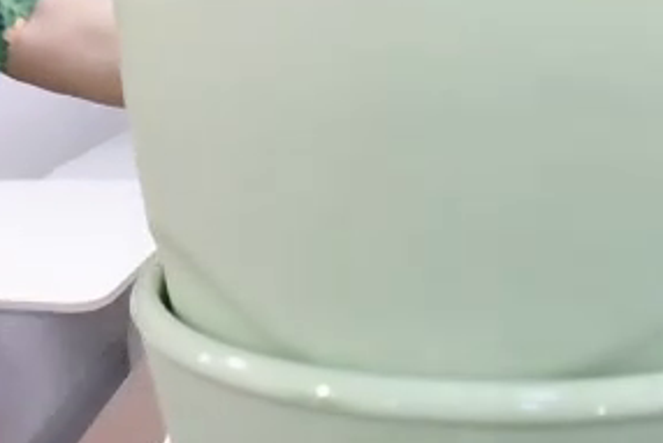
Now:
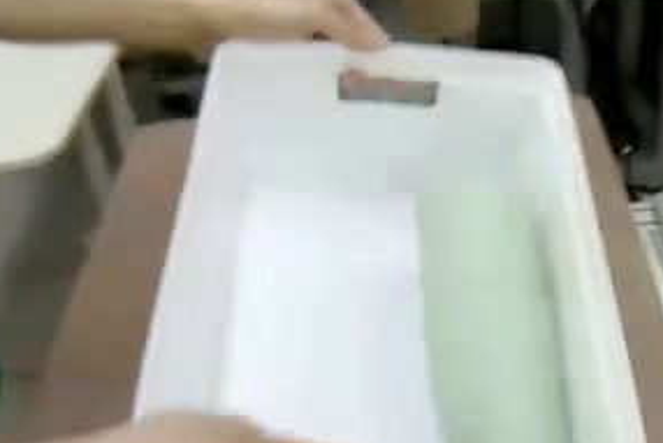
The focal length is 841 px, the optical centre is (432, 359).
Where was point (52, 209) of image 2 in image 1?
[85, 403]
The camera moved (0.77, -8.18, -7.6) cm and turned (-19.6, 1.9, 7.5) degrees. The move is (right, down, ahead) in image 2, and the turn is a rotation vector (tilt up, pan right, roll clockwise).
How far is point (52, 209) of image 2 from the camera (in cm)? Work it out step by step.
Match in image 1: (85, 403)
Lens distortion: too large to triangulate
Depth by eye ≈ 247.6 cm
